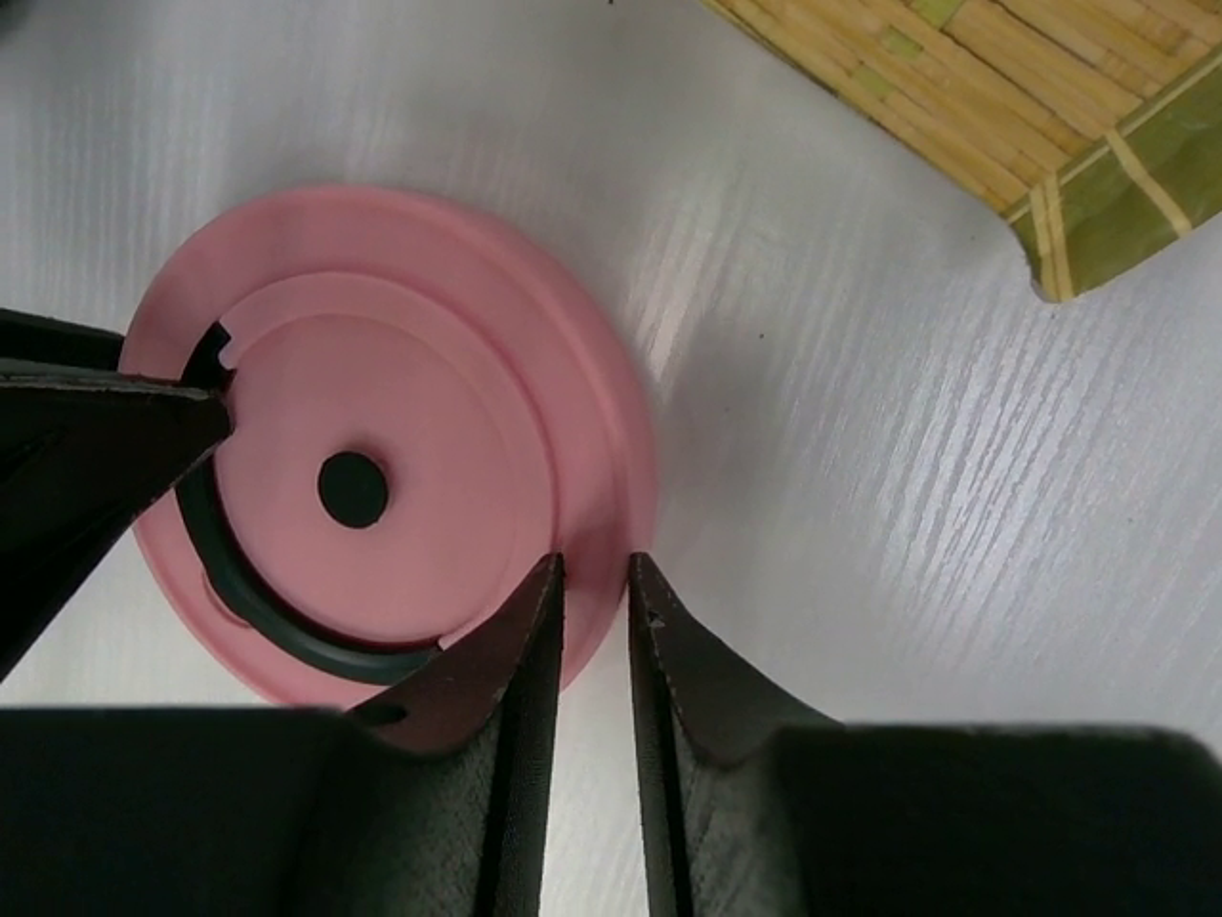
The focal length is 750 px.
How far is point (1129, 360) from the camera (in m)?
0.132
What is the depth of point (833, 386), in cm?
14.5
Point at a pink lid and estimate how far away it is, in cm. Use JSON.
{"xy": [405, 335], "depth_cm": 14.7}
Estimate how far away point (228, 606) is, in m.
0.170
